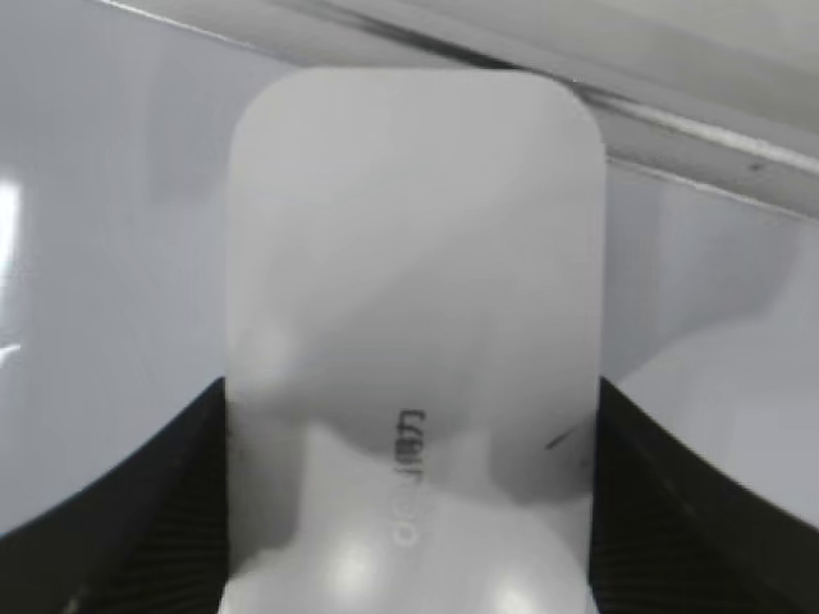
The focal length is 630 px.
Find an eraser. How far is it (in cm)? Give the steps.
Location: (412, 333)
Opposite edges: (228, 339), (600, 346)
Size in the image = sqrt((600 - 228)^2 + (346 - 339)^2) = 372 px
Physical size ≈ 5.9 cm
Distance from the camera = focal length * physical size / size in the image = 630 * 5.9 / 372 = 10.0 cm
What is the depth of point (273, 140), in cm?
9.8
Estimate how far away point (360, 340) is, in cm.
9.9
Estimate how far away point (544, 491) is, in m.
0.10
